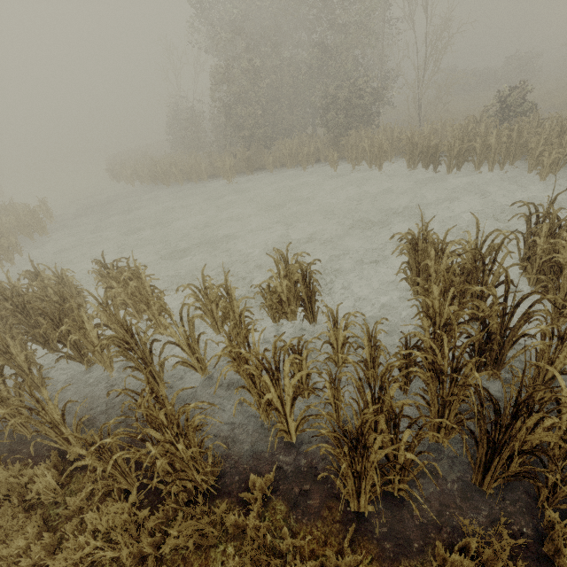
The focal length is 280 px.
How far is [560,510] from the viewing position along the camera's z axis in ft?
10.1

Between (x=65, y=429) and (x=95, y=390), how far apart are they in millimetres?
1565

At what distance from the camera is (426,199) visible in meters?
11.1

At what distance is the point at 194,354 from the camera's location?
4.93m

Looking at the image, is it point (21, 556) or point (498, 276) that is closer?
point (21, 556)

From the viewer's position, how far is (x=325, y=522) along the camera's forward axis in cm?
333

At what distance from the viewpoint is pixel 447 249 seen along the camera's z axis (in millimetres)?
5219

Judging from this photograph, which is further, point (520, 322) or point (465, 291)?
point (465, 291)

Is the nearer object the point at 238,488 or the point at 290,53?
the point at 238,488

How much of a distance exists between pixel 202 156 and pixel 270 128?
11.2m

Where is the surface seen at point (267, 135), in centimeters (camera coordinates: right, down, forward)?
(-116, -1101, 2116)

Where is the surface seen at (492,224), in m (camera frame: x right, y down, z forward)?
(6.32, -1.79, 8.59)

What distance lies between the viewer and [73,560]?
3281 millimetres

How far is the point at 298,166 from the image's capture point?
19531 mm

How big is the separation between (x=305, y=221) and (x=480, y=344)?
8287 millimetres

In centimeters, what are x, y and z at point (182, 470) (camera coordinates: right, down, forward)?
(-123, 226, 342)

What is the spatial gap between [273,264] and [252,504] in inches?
255

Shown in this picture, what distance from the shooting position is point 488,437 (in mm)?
2916

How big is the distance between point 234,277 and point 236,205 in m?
7.60

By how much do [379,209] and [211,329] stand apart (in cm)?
804

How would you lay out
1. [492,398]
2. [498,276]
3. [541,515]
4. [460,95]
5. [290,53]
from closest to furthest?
1. [492,398]
2. [541,515]
3. [498,276]
4. [290,53]
5. [460,95]

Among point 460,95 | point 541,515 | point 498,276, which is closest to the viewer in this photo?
point 541,515

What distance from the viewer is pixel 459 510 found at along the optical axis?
10.6 feet
